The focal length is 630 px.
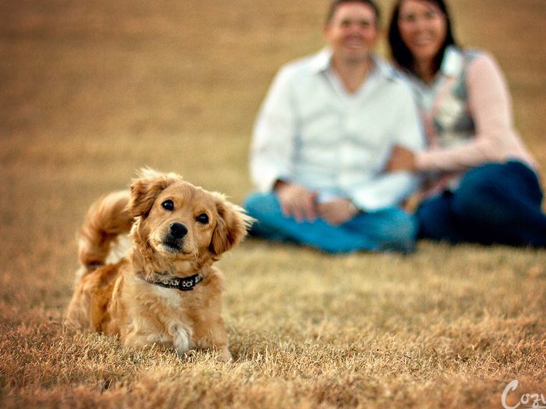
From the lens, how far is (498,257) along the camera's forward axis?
5.76 m

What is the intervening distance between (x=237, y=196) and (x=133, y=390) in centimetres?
626

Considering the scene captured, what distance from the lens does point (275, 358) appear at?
3.26 meters

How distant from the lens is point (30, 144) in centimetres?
1282

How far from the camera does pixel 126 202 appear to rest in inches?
149

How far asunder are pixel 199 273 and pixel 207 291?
0.11m

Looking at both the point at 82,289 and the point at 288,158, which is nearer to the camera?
the point at 82,289

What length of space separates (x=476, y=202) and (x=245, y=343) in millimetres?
3268

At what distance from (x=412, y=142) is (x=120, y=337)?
12.9ft

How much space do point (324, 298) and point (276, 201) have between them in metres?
1.70

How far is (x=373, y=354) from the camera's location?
3344mm

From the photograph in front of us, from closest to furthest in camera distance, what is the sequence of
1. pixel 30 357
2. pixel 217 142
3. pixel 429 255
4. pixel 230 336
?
pixel 30 357 < pixel 230 336 < pixel 429 255 < pixel 217 142

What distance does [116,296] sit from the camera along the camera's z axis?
3.45 m

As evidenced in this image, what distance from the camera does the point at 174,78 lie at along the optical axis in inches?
670

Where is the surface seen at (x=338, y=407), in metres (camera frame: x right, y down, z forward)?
(0.28, 0.87, 2.68)

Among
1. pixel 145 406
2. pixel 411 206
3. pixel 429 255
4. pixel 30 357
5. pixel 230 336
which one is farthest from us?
pixel 411 206

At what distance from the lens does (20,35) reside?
1909 centimetres

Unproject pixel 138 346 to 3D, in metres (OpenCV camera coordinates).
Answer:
(-0.69, 0.73, 3.24)

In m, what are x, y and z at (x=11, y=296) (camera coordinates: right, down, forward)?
(-1.88, 0.66, 4.57)

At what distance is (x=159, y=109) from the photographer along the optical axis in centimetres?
1521

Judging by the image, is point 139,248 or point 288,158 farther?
point 288,158

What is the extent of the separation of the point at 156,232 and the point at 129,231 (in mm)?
721

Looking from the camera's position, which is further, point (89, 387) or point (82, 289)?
point (82, 289)
